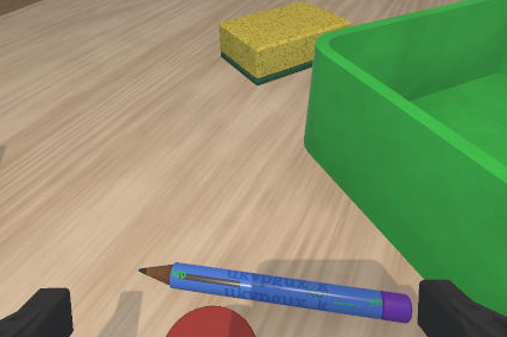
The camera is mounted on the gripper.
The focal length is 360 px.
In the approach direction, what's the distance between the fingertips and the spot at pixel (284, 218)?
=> 9.5 centimeters
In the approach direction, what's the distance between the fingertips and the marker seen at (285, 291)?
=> 4.9 centimeters
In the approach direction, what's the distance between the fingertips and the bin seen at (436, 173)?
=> 4.5 centimeters
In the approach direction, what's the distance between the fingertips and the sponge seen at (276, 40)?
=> 20.8 centimeters
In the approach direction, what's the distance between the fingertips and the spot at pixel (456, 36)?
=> 16.9 centimeters
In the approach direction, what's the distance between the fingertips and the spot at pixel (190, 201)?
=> 10.8 centimeters
